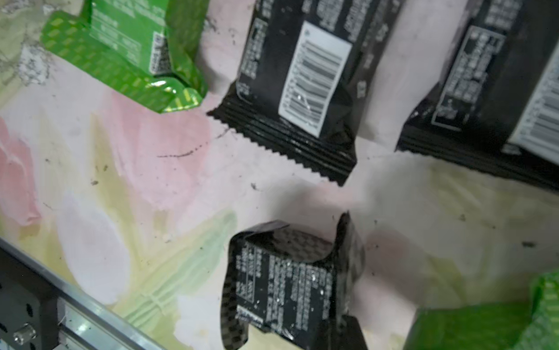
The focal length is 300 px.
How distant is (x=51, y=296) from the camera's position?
0.231m

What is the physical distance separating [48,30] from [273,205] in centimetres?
10.1

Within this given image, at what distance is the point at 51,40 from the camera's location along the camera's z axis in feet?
0.415

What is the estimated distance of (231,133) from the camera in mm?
125

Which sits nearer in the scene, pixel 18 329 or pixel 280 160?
pixel 280 160

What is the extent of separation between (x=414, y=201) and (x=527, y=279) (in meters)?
0.042

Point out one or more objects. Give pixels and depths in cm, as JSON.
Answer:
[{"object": "black carbon-pattern cookie packet", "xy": [280, 295], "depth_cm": 10.7}]

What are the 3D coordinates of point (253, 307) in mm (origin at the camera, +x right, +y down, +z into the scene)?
(-8, 45, 116)

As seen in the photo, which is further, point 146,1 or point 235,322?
point 235,322

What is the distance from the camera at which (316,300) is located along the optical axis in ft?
0.324

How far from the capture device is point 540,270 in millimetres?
82

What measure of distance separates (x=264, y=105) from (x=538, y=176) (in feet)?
0.255

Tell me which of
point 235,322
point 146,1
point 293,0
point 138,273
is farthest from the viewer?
point 138,273

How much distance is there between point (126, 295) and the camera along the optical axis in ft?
0.648

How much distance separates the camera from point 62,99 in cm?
17.0

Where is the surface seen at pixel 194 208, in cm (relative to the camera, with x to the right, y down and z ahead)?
(-3.7, 1.4, 14.8)

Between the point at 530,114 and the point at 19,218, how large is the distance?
282 millimetres

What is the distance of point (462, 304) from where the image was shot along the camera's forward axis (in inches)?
3.86
